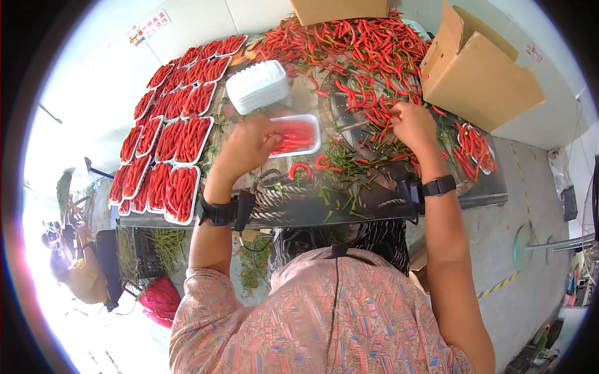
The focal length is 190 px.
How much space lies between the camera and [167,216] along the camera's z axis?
343mm

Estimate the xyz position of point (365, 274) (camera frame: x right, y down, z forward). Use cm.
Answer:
(7.2, 11.2, 25.9)

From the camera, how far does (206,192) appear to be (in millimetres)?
258

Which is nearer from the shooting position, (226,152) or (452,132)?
(226,152)

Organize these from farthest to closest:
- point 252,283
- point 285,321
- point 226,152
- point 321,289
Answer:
point 252,283 → point 226,152 → point 321,289 → point 285,321

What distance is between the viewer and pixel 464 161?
35.5 cm

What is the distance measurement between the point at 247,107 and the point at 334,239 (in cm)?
80.0

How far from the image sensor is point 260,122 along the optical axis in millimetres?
282

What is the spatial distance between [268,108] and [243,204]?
0.242 meters

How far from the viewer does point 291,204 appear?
36.1 cm

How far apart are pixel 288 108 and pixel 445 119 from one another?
0.404m

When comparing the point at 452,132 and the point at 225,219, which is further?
the point at 452,132

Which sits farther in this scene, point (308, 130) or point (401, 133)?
point (308, 130)

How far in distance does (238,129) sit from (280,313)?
270 millimetres

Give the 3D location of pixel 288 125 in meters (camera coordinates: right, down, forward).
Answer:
(-0.057, -0.145, 0.363)

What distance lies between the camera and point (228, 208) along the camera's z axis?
284 mm

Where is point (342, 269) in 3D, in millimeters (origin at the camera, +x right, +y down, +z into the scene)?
(40, 109, 279)

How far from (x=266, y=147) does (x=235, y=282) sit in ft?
3.312

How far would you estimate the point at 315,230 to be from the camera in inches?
21.04

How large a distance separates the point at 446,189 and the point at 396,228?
27.8 cm

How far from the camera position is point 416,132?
0.881ft

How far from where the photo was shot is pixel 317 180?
0.365 m

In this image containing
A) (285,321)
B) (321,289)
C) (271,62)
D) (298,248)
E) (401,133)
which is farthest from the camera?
(298,248)
